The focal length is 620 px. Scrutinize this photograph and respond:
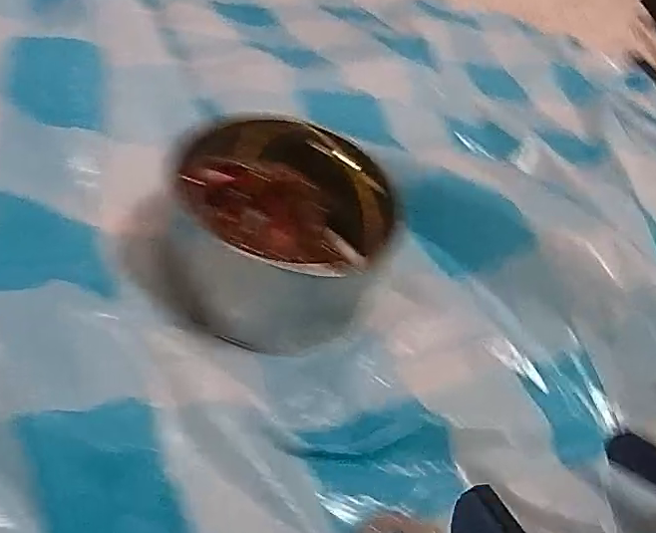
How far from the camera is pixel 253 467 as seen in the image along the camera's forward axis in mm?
190

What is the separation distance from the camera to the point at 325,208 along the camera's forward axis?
27.3cm

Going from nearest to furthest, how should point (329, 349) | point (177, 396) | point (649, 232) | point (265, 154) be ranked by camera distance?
point (177, 396) → point (329, 349) → point (265, 154) → point (649, 232)

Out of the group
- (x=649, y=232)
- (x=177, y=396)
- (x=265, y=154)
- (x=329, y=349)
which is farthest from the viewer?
(x=649, y=232)

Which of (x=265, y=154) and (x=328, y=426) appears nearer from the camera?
(x=328, y=426)

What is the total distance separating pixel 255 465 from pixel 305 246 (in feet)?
0.335

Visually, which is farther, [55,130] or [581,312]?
[581,312]

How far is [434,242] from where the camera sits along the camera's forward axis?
0.313 metres

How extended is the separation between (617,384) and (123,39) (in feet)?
1.039

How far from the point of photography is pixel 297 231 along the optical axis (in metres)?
0.264

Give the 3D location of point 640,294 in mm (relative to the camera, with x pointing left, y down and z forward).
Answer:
(-159, 10, 282)

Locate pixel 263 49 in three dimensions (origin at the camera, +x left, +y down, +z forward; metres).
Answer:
(0.042, -0.159, 0.427)

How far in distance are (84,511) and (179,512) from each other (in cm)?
2.9

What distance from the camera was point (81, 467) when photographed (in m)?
0.162

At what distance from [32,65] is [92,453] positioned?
0.203m

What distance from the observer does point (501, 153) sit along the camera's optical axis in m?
0.416

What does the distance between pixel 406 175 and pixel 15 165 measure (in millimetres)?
188

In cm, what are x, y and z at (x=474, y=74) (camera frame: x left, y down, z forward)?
(-13.9, -17.7, 54.0)

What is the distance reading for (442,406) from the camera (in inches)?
9.31

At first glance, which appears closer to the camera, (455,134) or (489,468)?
(489,468)

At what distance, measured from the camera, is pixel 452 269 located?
0.995 feet

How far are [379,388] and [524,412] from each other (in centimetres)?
6.8

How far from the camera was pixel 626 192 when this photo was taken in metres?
0.405
